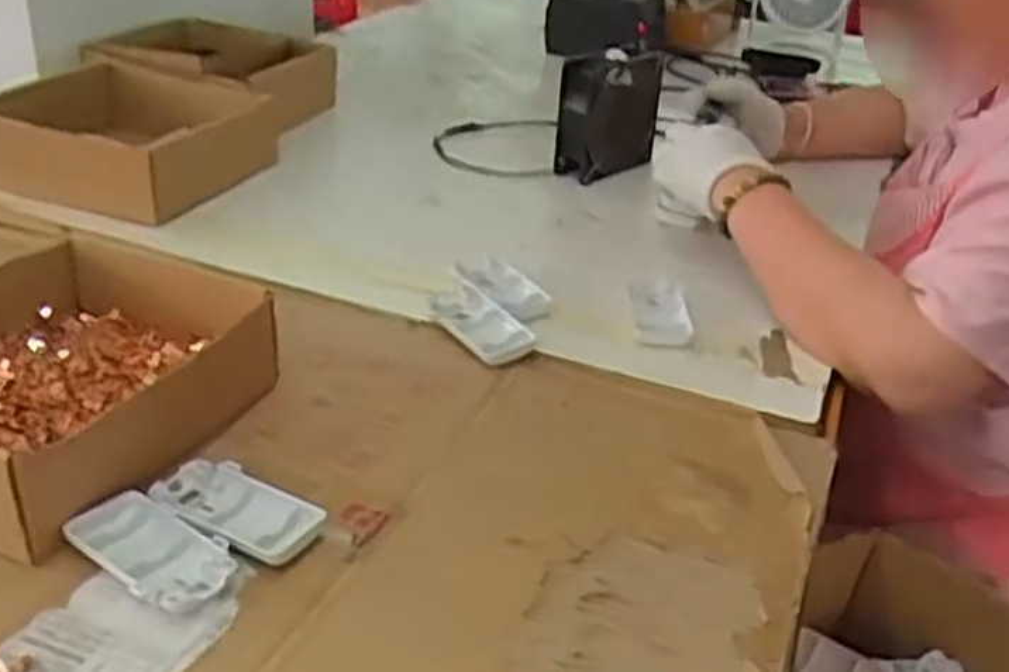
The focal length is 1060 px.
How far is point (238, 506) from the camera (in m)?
0.59
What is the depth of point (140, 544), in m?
0.56
